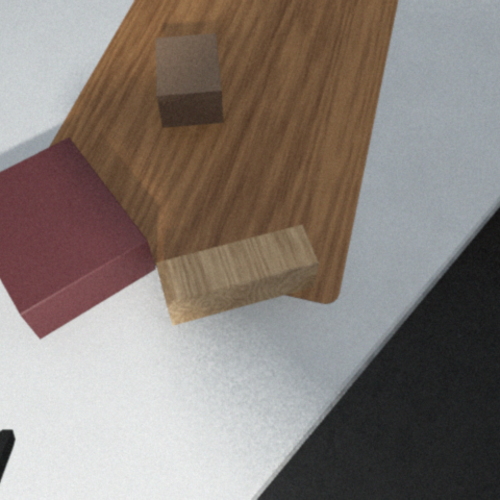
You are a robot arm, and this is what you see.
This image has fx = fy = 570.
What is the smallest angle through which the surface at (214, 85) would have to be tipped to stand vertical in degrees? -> 89
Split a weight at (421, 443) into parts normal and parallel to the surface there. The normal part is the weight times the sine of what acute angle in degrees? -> 90
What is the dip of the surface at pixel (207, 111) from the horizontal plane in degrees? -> 90
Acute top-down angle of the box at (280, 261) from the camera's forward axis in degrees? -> 73
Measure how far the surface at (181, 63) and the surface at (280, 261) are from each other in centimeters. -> 17.7
